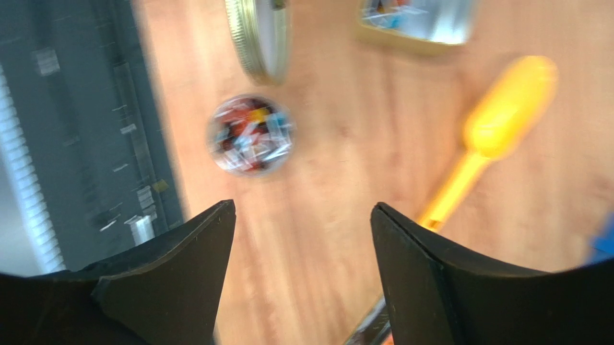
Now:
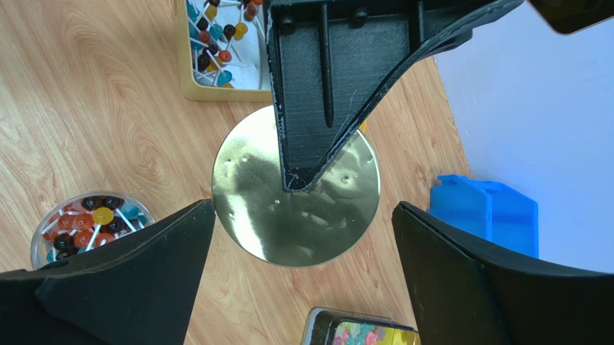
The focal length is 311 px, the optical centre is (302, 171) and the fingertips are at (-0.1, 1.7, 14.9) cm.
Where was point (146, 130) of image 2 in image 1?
[309, 57]
